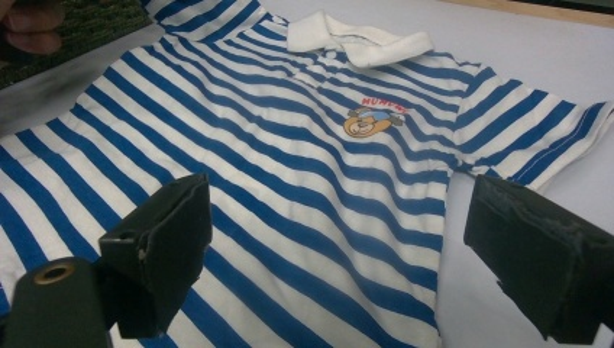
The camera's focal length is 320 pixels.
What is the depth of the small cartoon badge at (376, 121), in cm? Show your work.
Real size ≈ 3.7 cm
Edge pixels: (345, 121), (401, 121)
Size in the image = 401 - 345 = 56 px
Depth = focal length * real size / size in the image = 320 * 3.7 / 56 = 21.1 cm
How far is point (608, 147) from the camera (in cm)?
18.9
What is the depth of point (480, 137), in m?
0.199
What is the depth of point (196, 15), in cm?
31.8
